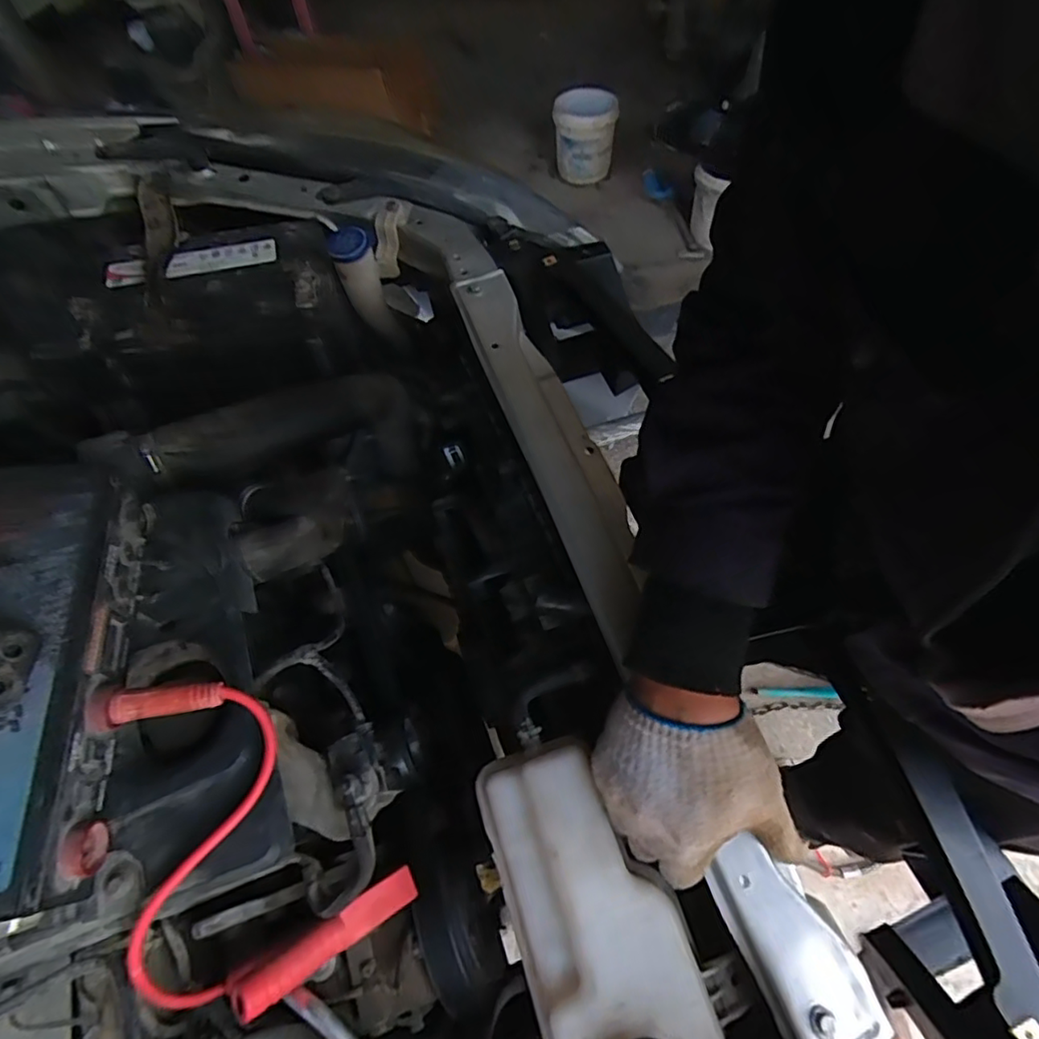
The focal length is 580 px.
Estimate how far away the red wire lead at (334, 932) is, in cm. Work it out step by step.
Edges: (242, 691), (244, 1025)
Physical size ≈ 24.1 cm
Size in pixels = √((244 - 242)² + (1025 - 691)²) = 334 px
Depth = focal length · physical size / size in pixels = 580 · 24.1 / 334 = 41.9 cm
